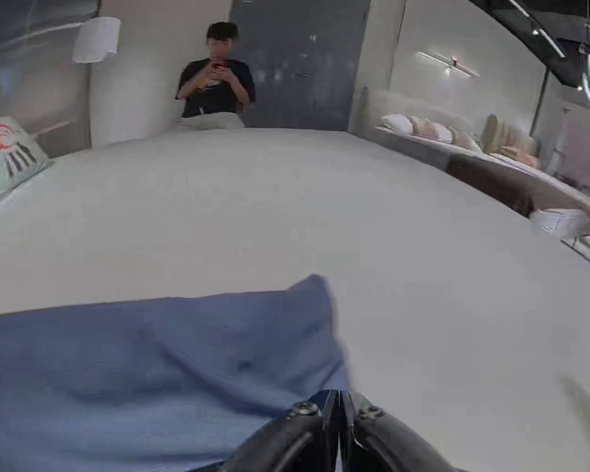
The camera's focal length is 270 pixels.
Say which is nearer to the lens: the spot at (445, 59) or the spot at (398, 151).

the spot at (398, 151)

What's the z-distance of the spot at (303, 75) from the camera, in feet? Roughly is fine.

roughly 9 feet

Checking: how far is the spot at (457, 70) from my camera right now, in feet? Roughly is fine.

roughly 9 feet

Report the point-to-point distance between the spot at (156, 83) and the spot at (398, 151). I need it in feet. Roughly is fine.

roughly 8 feet

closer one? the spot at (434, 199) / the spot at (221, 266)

the spot at (221, 266)

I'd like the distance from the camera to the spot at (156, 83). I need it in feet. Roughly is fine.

roughly 7 feet

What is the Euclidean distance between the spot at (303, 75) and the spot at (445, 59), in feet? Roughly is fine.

roughly 6 feet

